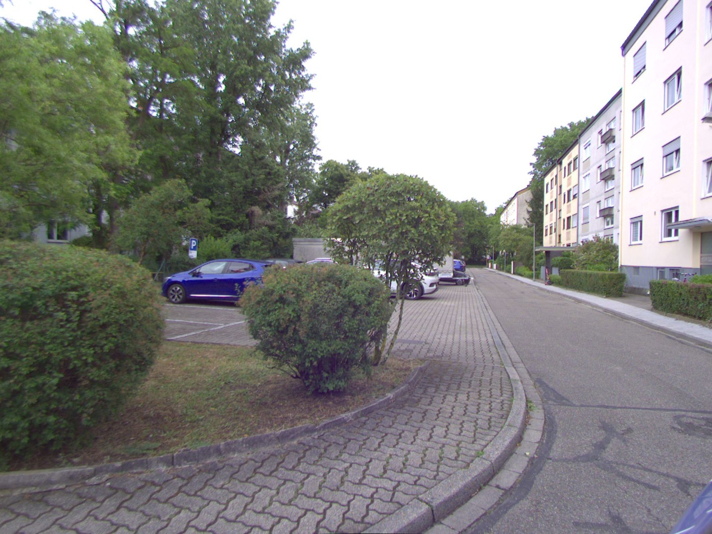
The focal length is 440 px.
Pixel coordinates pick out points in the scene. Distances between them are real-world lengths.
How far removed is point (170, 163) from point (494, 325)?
23819 millimetres

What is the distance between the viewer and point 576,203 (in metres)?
42.3

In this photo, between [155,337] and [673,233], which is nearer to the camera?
[155,337]

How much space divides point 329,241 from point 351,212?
588 millimetres

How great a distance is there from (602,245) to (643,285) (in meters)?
7.07

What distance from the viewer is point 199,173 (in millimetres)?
25894

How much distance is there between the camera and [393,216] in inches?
226

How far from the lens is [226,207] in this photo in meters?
22.7

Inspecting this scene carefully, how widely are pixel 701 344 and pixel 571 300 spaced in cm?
917

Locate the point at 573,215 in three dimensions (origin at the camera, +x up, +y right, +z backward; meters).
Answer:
(4.93, 21.78, -43.50)

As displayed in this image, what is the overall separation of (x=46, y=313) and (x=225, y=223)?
2092 cm

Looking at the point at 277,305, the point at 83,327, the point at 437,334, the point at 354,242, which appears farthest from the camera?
the point at 437,334

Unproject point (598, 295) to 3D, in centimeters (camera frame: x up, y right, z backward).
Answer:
(-115, 1026, -1836)

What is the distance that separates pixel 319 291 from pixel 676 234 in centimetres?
1966

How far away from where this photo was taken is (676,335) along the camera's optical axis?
29.7ft

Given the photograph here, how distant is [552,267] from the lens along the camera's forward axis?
3229 cm

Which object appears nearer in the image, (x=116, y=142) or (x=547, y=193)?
(x=116, y=142)

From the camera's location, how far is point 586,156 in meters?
39.4

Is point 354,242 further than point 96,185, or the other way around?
point 96,185

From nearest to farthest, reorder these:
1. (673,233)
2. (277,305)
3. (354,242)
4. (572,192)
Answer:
(277,305), (354,242), (673,233), (572,192)

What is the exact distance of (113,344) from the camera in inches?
276

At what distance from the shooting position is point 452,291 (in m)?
21.5

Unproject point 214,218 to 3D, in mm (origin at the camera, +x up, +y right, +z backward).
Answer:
(2381, -7199, -22704)
